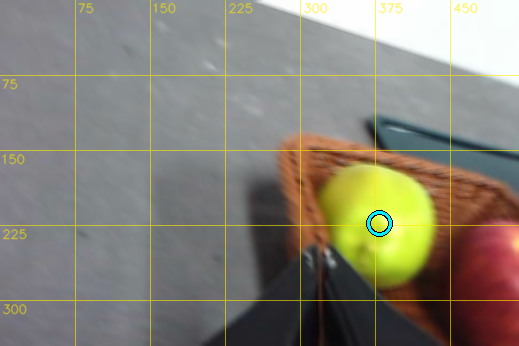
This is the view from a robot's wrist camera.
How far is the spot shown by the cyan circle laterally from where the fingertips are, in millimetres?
30 right
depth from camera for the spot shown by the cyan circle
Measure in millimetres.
263
